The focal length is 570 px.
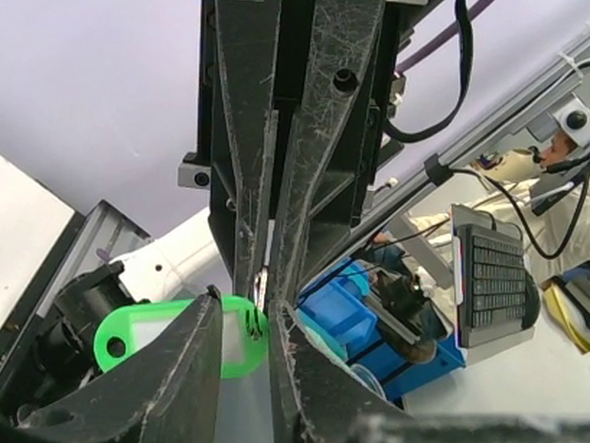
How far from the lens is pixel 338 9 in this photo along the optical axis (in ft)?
0.59

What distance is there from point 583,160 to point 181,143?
1.648ft

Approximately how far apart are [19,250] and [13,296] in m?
0.07

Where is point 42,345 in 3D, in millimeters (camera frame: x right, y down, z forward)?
(-266, 131, 577)

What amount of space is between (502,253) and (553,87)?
0.22 metres

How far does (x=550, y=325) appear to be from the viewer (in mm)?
2561

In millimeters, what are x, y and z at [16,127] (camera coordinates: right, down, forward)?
(-393, -133, 780)

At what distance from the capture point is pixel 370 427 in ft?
0.11

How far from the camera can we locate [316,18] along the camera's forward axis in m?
0.18

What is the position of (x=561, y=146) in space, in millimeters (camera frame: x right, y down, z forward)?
(337, -95, 739)

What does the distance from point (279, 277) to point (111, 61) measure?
66.0 cm

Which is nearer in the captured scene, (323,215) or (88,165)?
(323,215)

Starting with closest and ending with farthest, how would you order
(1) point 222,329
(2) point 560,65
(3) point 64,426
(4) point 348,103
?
(3) point 64,426, (1) point 222,329, (4) point 348,103, (2) point 560,65

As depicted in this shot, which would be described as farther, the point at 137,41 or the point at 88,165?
the point at 88,165

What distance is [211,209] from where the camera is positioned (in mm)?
220

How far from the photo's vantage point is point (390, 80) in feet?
0.71

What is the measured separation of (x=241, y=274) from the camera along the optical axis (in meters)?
0.16

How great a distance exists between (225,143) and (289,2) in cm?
5.2

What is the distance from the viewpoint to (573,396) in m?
2.27

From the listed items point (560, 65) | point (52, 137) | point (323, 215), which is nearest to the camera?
point (323, 215)

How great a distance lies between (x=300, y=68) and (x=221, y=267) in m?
0.40

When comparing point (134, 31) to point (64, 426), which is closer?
point (64, 426)

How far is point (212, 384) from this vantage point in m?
0.12
